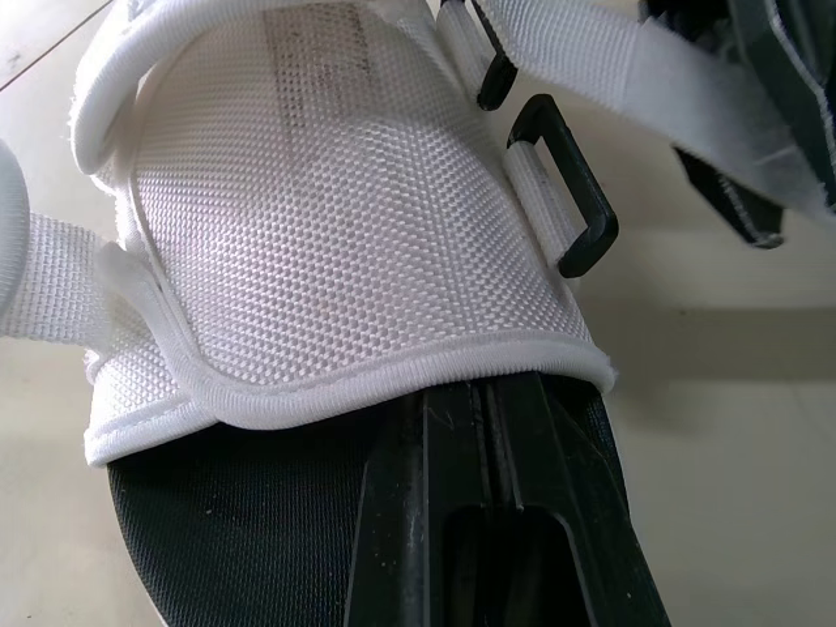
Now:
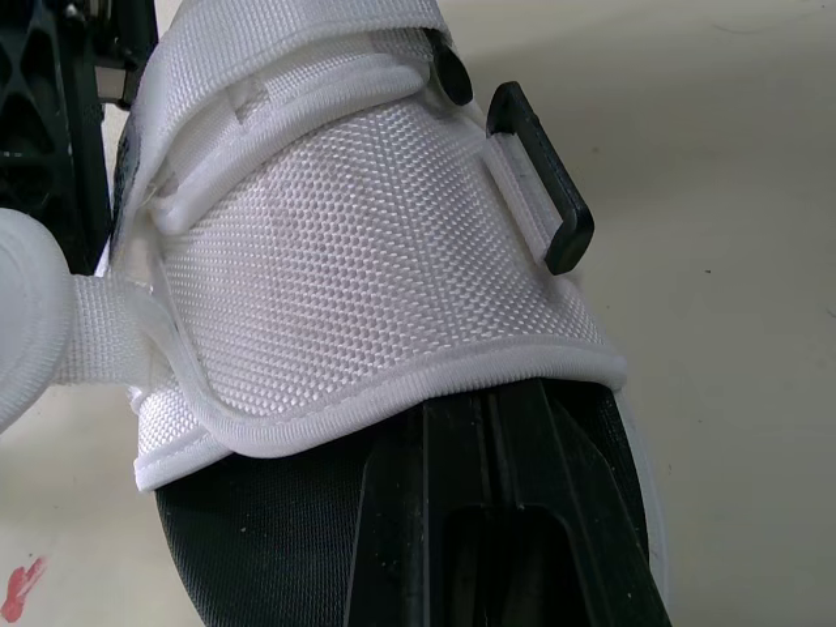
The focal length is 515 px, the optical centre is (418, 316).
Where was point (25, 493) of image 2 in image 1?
out of view
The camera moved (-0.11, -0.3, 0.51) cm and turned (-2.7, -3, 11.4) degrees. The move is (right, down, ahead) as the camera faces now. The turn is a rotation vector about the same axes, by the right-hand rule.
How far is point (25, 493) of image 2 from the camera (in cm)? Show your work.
Match in image 1: out of view, so can't triangulate
Estimated depth ~ 16.0 cm
